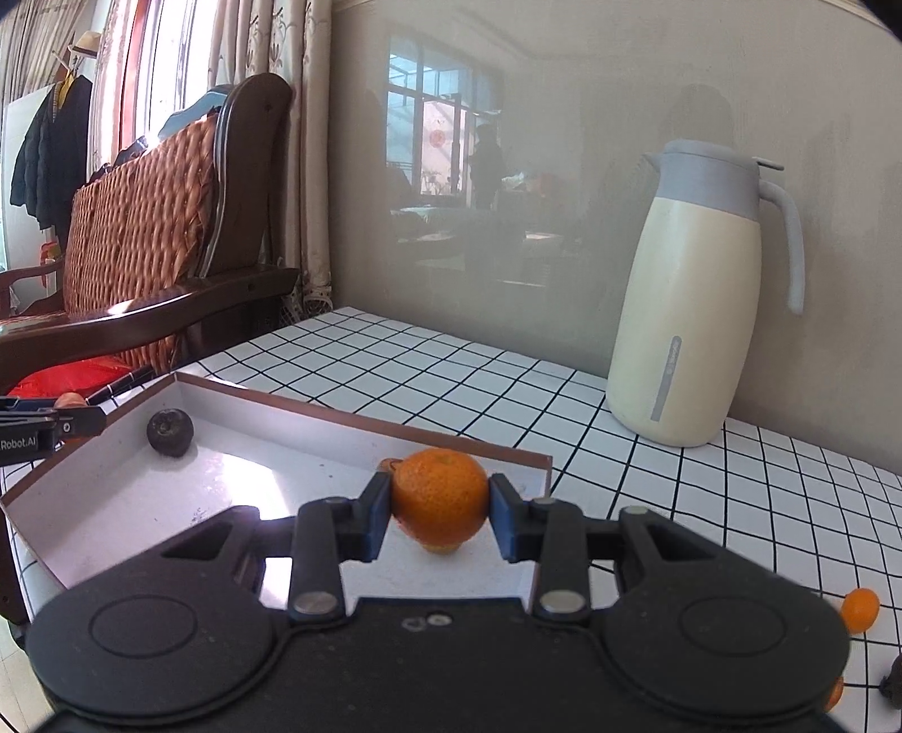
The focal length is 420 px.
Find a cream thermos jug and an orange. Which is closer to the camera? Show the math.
Cream thermos jug: at (687, 319), depth ≈ 29.6 cm
Orange: at (440, 489), depth ≈ 12.6 cm
Comparison: 12.6 < 29.6
Closer to the camera: orange
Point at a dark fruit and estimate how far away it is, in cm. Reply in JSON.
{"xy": [170, 428], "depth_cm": 28.6}
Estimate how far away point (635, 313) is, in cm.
33.8
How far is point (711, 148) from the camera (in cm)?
24.3
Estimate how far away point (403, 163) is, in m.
0.543
